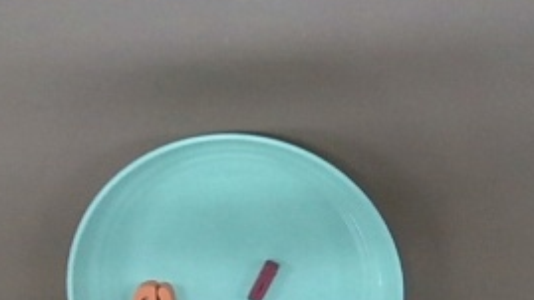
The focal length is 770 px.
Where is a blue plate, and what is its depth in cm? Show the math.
Location: (203, 209)
Endpoints: (68, 290), (401, 290)
Apparent span = 401 - 68 = 333 px
True span: about 19.6 cm
Distance from the camera = focal length * true span / apparent span = 770 * 19.6 / 333 = 45.3 cm
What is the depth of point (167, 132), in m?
0.456
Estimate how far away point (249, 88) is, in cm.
44.7
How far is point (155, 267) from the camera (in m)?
0.473
